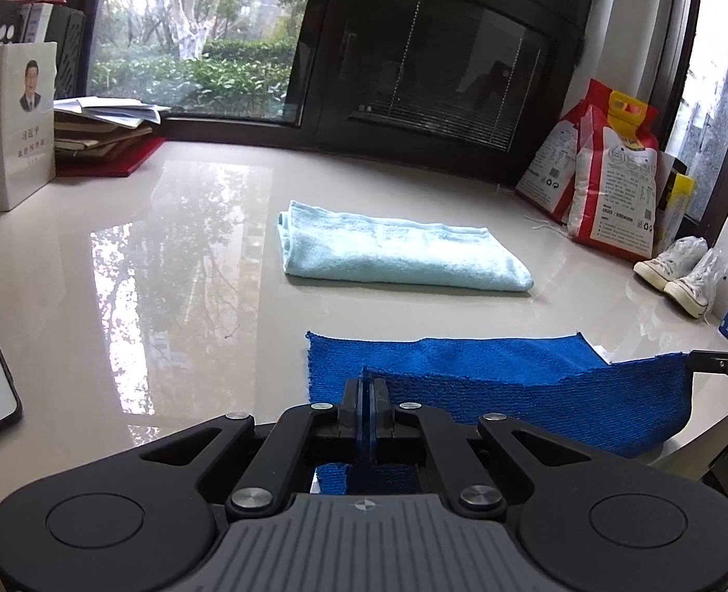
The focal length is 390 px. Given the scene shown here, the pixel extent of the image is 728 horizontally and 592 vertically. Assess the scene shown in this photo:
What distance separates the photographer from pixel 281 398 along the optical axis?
0.252 m

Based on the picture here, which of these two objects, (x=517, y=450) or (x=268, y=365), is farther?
(x=268, y=365)

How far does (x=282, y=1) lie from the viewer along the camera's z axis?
28.45 inches

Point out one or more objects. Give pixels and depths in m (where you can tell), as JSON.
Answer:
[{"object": "glossy worktop", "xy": [176, 262], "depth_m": 0.363}, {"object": "deep-blue microfibre towel", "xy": [488, 366], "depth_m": 0.319}, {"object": "blue towel", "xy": [514, 387]}]

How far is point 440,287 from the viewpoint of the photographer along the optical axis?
0.437 metres

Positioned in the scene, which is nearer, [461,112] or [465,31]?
[465,31]

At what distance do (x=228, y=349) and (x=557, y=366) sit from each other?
29.5 cm

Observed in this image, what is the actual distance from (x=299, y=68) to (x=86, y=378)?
83.8 centimetres

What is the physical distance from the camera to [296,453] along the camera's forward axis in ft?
0.255

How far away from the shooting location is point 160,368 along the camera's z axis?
0.801 ft

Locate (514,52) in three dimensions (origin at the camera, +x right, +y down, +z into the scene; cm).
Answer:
(42.3, -68.5, 88.0)

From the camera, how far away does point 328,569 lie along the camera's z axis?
44mm

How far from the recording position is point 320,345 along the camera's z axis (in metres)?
0.297

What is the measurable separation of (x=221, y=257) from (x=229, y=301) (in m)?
0.080

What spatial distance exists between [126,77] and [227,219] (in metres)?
0.658

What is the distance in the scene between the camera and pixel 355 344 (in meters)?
0.311

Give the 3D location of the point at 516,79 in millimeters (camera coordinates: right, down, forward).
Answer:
(437, -620, 933)

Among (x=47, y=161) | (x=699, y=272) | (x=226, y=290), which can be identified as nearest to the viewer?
(x=226, y=290)
